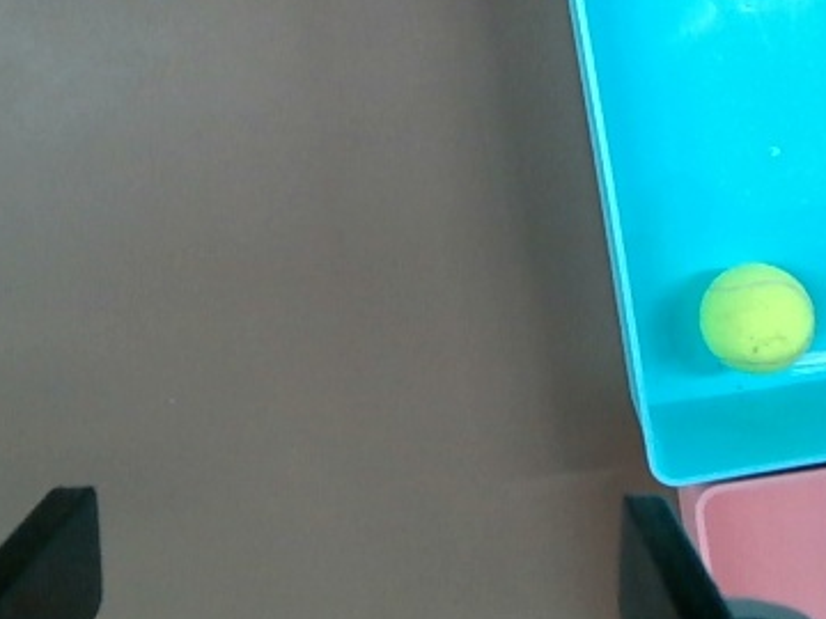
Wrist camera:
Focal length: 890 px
### Considering the gripper fingers open to 3 cm, is the yellow-green tennis ball too wide to fit between them? Format: JSON
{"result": true}

### As seen in the frame, should the blue bin at pixel (820,56) be carried up or down to reach the yellow-green tennis ball? Format: JSON
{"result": "down"}

